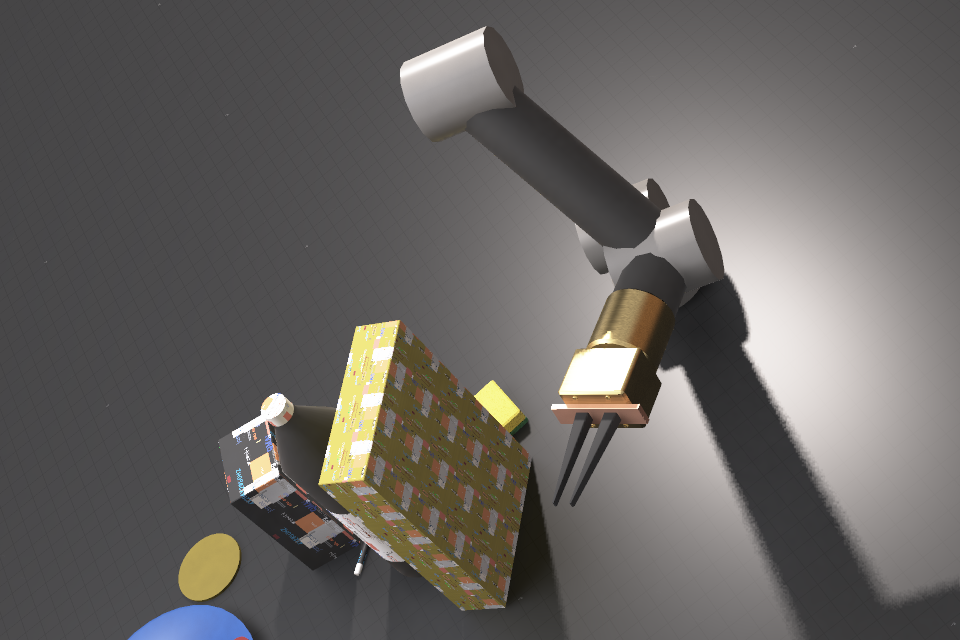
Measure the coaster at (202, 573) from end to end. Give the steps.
Actual size ≈ 8.8 cm
Edges: (183, 593), (236, 541)
Apparent size = sqrt((236 - 183)^2 + (593 - 541)^2) = 74 px
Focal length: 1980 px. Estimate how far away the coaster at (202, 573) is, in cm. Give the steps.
Depth = focal length * actual size / apparent size = 1980 * 8.8 / 74 = 235.5 cm
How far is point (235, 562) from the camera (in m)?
2.36
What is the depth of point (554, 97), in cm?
253.3
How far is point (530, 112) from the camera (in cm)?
184.1
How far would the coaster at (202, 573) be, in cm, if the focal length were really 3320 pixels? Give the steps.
Depth = focal length * actual size / apparent size = 3320 * 8.8 / 74 = 394.8 cm
